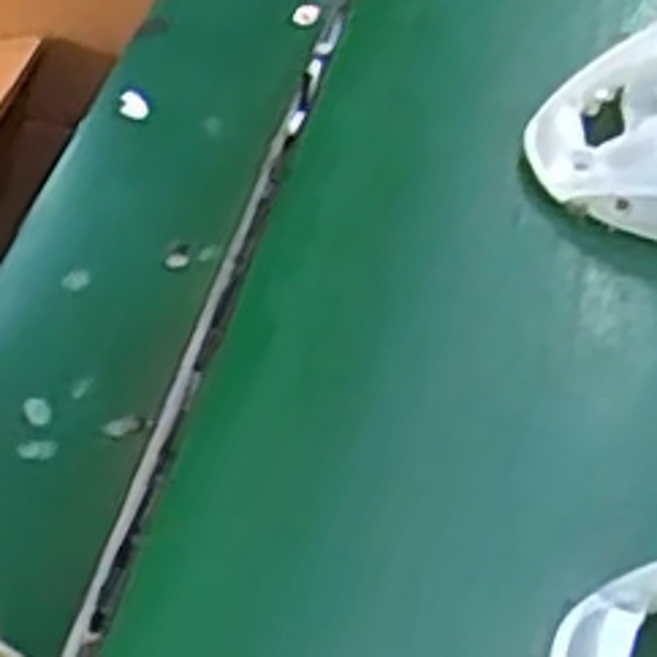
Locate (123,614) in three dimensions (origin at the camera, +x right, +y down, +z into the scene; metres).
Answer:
(-0.040, 0.056, 0.310)

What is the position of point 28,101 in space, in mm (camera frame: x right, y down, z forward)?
(-173, -131, 879)

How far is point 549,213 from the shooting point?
379mm

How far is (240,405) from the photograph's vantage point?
350mm

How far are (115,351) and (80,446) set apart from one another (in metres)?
0.026

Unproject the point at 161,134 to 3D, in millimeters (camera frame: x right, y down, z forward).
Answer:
(-43, -50, 394)

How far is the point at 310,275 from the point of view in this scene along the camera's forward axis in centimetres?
37.5

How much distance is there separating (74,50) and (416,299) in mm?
539

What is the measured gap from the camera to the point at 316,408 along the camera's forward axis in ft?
1.145

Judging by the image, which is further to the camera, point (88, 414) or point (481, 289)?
point (481, 289)

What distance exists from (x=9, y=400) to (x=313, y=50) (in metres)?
0.141

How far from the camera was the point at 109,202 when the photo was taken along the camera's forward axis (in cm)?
37.4

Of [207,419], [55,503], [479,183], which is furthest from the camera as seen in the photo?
[479,183]

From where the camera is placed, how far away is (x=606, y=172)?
370 mm

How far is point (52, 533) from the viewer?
1.006 ft

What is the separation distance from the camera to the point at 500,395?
1.134 ft

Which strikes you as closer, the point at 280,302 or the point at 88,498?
the point at 88,498

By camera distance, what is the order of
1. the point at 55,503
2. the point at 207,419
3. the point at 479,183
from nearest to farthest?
the point at 55,503 → the point at 207,419 → the point at 479,183

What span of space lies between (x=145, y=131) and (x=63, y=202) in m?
0.033

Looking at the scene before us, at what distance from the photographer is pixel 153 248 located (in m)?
0.360

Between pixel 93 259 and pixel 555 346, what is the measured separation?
4.29 inches

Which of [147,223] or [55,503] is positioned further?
[147,223]

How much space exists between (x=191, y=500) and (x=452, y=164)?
0.117 meters
